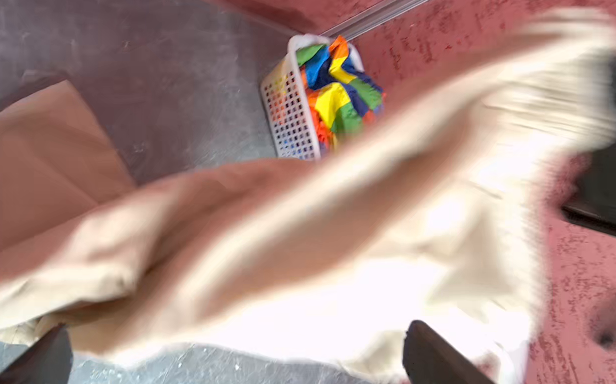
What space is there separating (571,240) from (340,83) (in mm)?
448

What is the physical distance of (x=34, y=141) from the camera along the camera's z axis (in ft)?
0.901

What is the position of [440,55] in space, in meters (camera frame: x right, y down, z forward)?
(0.263, -0.265, 0.733)

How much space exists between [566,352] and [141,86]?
0.789 meters

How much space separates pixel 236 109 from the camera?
534 mm

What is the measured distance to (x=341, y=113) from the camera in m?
0.595

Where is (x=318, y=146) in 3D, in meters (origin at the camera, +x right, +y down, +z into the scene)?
(0.012, -0.066, 0.520)

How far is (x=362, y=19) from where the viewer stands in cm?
77.7

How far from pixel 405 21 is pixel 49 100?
714mm

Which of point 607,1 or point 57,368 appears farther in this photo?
point 607,1

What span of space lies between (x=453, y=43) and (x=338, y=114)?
12.07 inches

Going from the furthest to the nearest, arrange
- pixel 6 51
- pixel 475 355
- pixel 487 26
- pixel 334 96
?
1. pixel 487 26
2. pixel 334 96
3. pixel 6 51
4. pixel 475 355

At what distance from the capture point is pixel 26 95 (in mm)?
276

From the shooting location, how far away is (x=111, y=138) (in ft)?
1.138

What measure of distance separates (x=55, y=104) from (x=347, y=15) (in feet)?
2.145

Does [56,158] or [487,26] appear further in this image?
[487,26]

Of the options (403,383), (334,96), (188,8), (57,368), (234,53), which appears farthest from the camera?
(403,383)

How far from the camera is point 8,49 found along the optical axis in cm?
26.5

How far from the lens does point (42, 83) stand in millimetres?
290

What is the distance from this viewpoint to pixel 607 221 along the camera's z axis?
0.745 feet

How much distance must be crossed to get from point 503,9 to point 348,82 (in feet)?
1.006

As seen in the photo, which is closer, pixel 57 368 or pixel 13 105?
pixel 57 368

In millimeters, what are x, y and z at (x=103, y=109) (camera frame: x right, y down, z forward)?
(-234, -87, 341)
